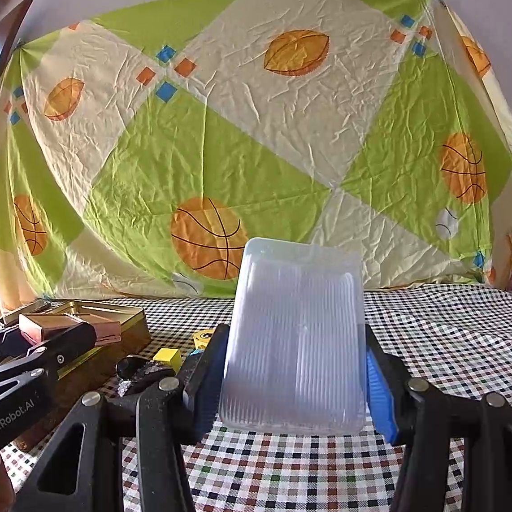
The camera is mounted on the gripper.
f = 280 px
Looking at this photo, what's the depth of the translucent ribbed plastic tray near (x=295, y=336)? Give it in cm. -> 9.8
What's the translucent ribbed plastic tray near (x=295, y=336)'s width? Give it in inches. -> 2.0
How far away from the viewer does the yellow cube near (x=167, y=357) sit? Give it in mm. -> 276
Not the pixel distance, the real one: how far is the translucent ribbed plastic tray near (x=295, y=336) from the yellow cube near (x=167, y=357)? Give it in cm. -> 24.3
